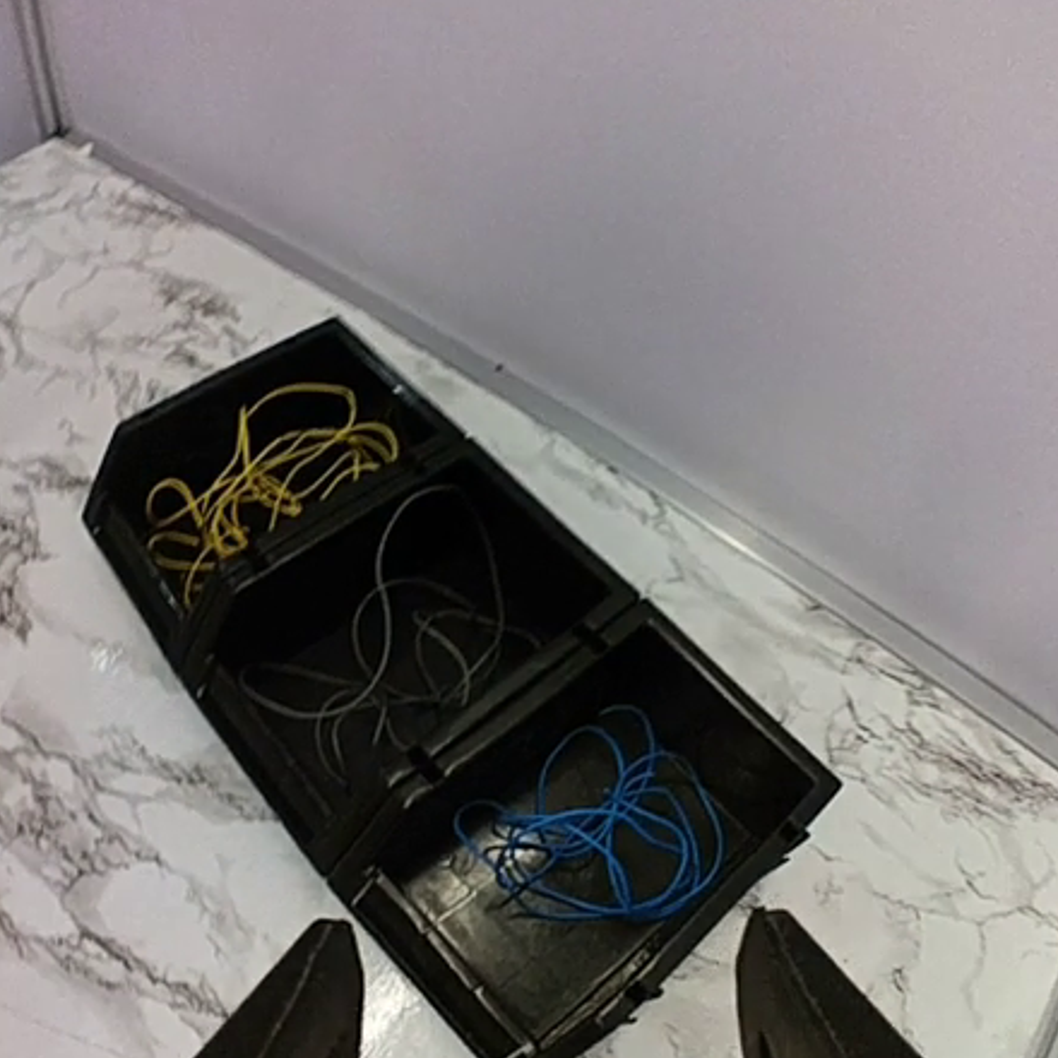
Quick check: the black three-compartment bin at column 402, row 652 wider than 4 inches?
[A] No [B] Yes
[B] Yes
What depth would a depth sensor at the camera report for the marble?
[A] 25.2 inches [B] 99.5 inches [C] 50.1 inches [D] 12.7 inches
[D] 12.7 inches
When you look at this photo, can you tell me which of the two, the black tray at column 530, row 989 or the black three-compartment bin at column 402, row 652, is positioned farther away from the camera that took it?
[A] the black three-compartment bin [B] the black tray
[A] the black three-compartment bin
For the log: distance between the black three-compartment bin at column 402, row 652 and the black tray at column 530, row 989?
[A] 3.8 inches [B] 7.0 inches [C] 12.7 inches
[B] 7.0 inches
